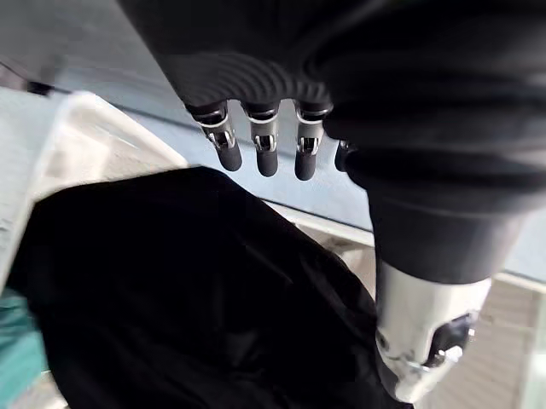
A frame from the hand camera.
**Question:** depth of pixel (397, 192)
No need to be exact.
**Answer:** It's roughly 6 cm from the lens.

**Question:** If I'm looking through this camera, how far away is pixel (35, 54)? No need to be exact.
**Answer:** About 45 cm from the camera.

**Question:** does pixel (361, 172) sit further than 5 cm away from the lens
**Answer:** yes

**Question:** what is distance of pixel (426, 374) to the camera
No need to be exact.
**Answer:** Maybe 10 cm.

